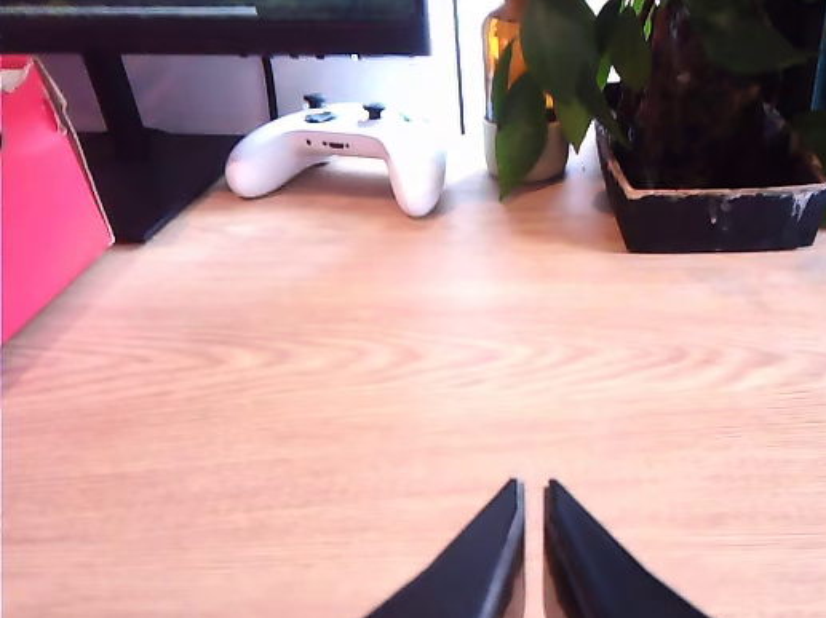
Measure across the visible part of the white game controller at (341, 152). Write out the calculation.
Real span: about 14.9 cm
Endpoints: (240, 141), (444, 164)
Span in the image = sqrt((444 - 240)^2 + (164 - 141)^2) = 205 px
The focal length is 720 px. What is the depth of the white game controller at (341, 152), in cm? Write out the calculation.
Depth = focal length * real span / span in the image = 720 * 14.9 / 205 = 52.3 cm
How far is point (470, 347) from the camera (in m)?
0.369
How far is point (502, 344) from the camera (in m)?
0.371
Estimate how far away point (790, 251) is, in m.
0.448
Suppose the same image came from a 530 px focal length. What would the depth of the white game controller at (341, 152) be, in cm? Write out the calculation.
Depth = focal length * real span / span in the image = 530 * 14.9 / 205 = 38.5 cm
